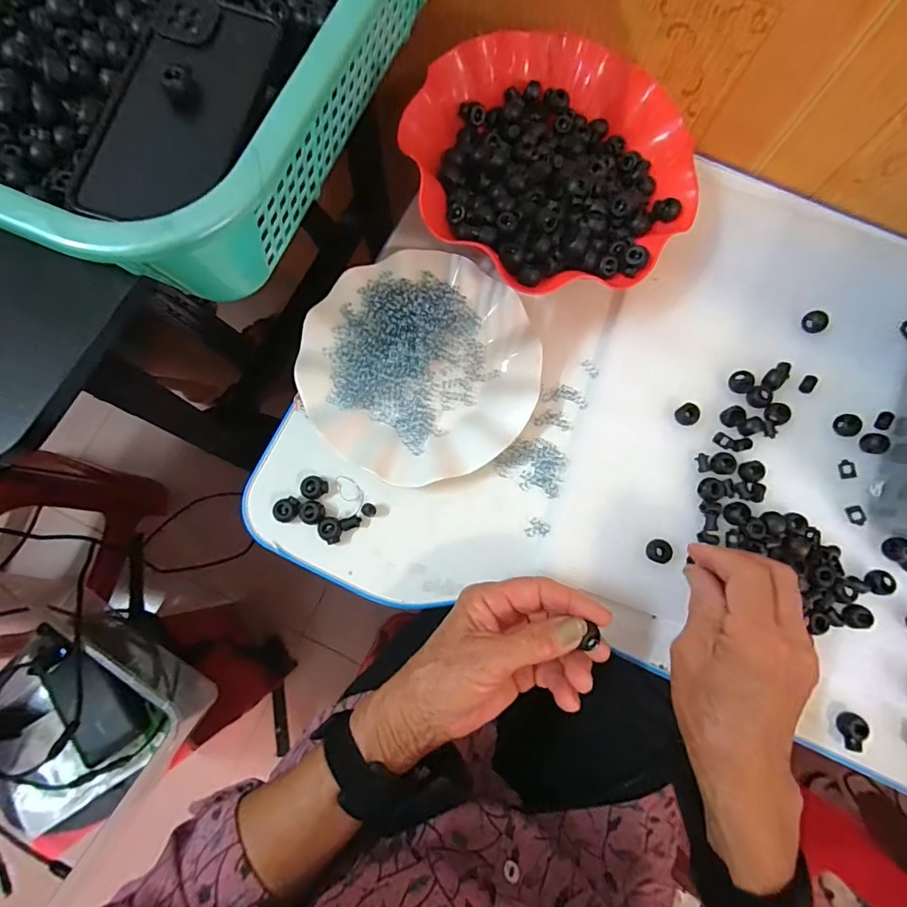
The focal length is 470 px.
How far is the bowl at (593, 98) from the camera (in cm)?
38.3
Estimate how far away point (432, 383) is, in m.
0.362
